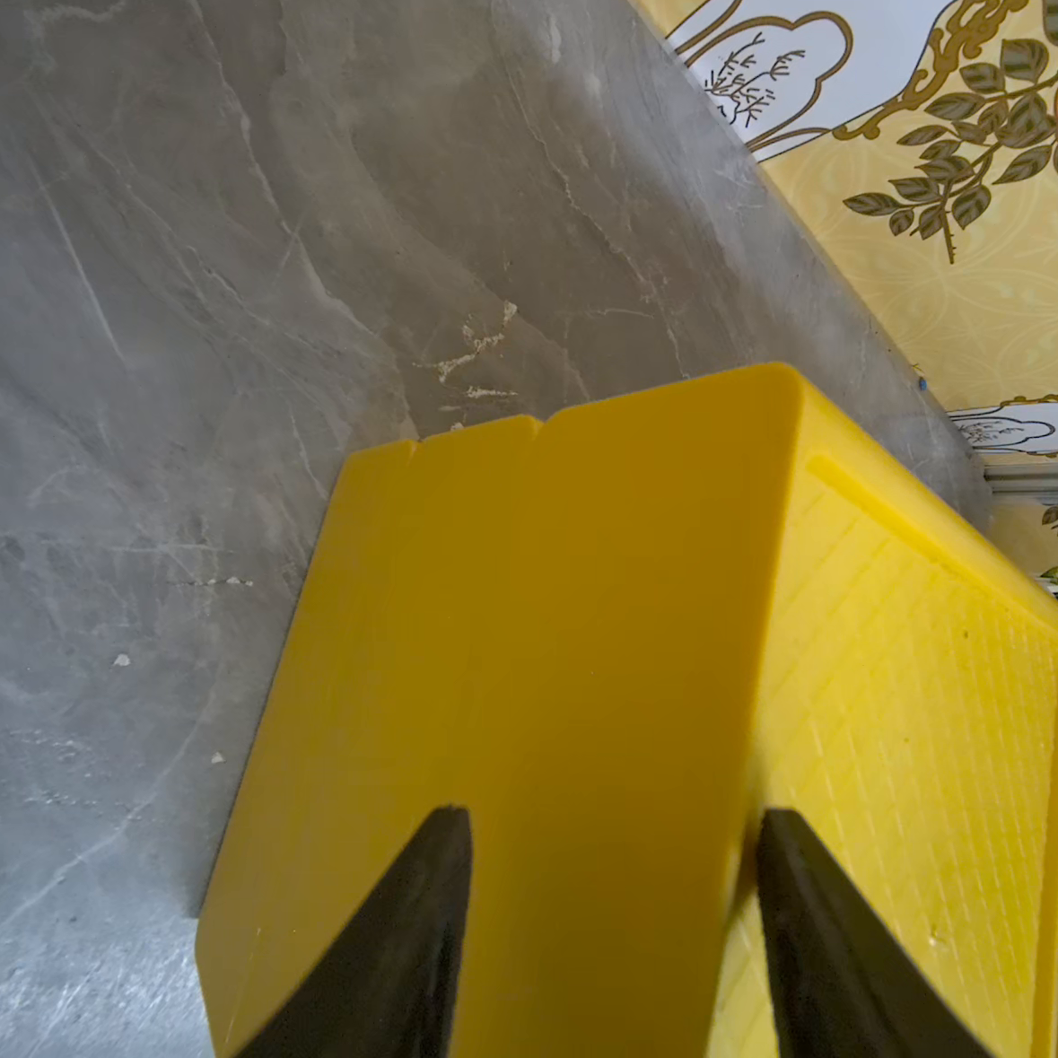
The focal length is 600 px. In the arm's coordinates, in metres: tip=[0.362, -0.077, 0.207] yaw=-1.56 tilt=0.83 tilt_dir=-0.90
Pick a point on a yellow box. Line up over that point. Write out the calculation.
Yellow box: pixel (647, 615)
Going straight down, the gripper lands at: (601, 844)
Offset right in the picture: about 0.009 m
Offset up in the picture: about 0.034 m
Picture right, in the arm's axes = (cos(yaw), sin(yaw)) = (cos(-1.56), sin(-1.56)) = (0.011, -1.000)
Picture up, in the arm's axes = (-sin(yaw), cos(yaw)) = (1.000, 0.011)
Move = offset right * picture right + offset up * picture up = 0.009 * (0.011, -1.000) + 0.034 * (1.000, 0.011) = (0.034, -0.009) m
New position = tip + move = (0.362, -0.077) + (0.034, -0.009) = (0.396, -0.086) m
Distance to move = sqrt(0.034^2 + (-0.009)^2) = 0.035 m
Lined up to begin with (within 0.02 m)? 0.035 >= 0.02, so no
